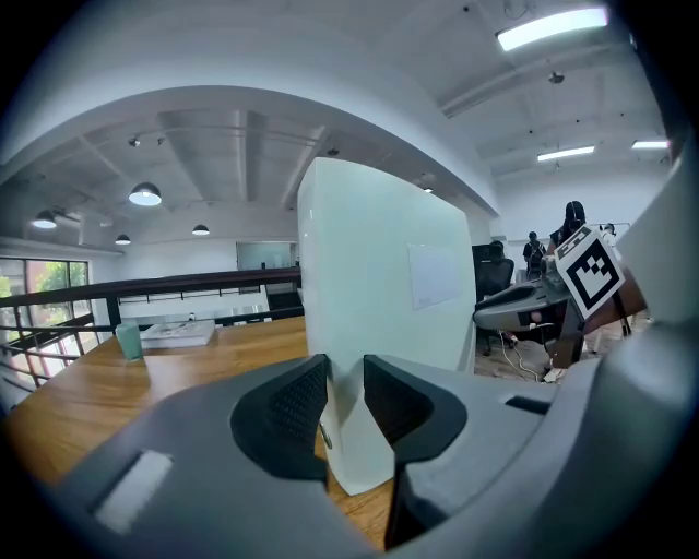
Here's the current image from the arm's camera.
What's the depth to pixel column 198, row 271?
Roughly 486.8 cm.

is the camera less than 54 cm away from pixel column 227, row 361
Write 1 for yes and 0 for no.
1

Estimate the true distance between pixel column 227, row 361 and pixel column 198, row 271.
Roughly 689.3 cm.

